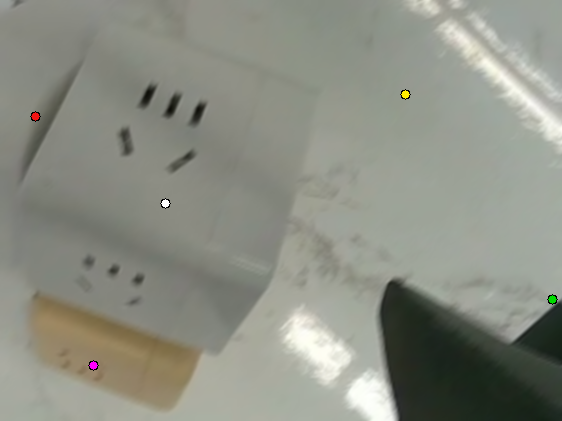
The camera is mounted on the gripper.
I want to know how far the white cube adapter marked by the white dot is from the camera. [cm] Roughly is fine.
16 centimetres
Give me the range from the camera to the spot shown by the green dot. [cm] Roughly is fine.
30 centimetres
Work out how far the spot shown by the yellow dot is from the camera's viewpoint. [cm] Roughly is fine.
28 centimetres
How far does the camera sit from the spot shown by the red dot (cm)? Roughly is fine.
15 centimetres
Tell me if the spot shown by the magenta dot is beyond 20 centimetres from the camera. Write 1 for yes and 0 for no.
1
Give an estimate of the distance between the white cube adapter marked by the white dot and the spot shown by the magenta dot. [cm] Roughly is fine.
11 centimetres
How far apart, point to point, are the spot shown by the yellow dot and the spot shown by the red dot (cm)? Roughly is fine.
16 centimetres
